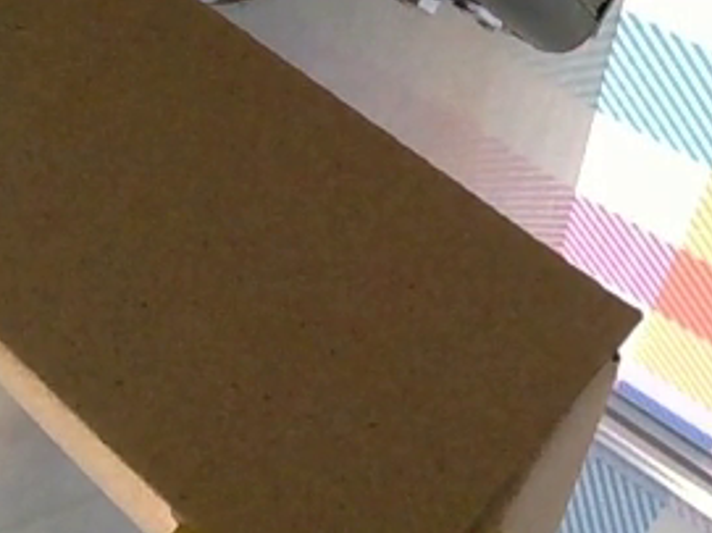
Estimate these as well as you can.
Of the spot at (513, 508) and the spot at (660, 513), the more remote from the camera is the spot at (660, 513).
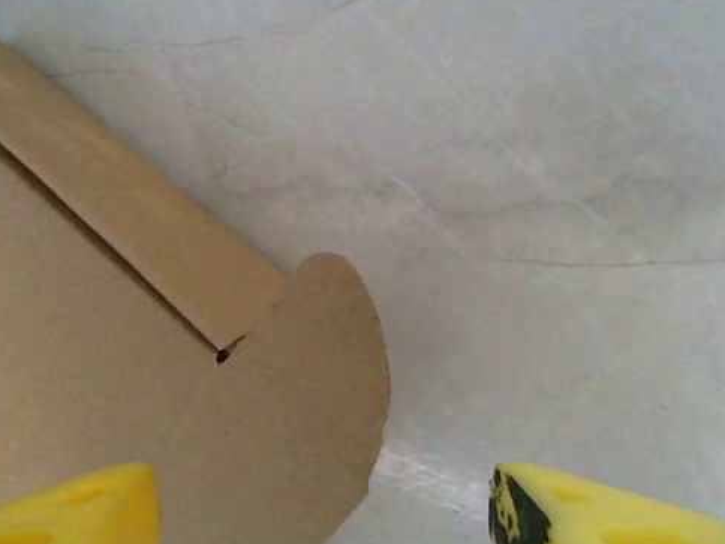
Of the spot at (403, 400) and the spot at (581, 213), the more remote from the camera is the spot at (403, 400).
